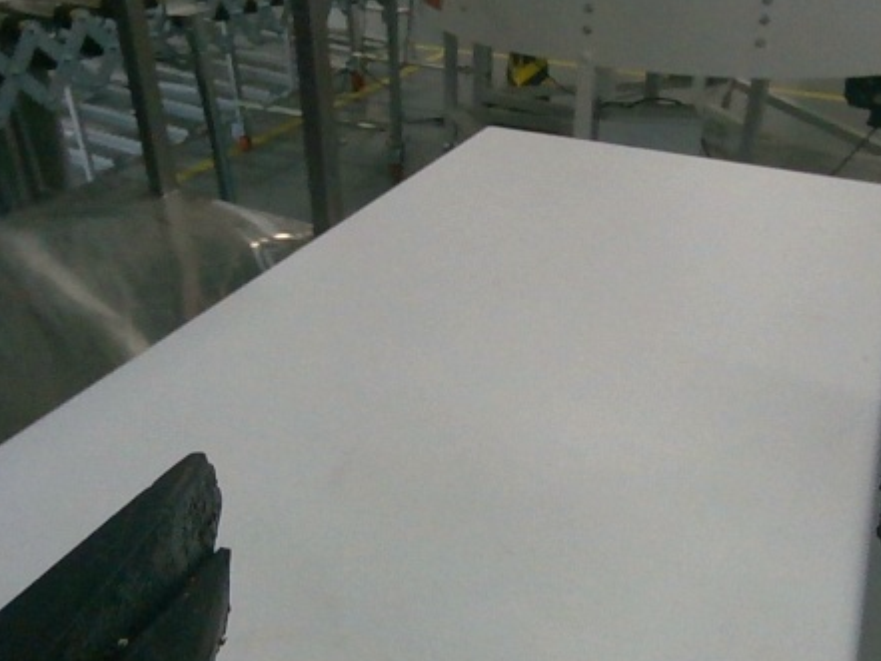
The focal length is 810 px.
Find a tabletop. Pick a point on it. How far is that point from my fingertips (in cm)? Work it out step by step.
Where the fingertips would meet: at (560, 485), depth ≈ 10.0 cm
Tabletop: at (594, 384), depth ≈ 56.9 cm
Ahead = object depth - fingertip depth = 56.9 - 10.0 = 46.9 cm
Right of the fingertips ≈ 6.4 cm
Down from the fingertips ≈ 3.5 cm
Straight-line distance = √(ahead² + right² + down²) = √(46.9² + 6.4² + 3.5²) = 47.5 cm
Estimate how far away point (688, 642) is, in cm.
38.1
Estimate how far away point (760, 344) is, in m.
0.62
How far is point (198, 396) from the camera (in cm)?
55.1
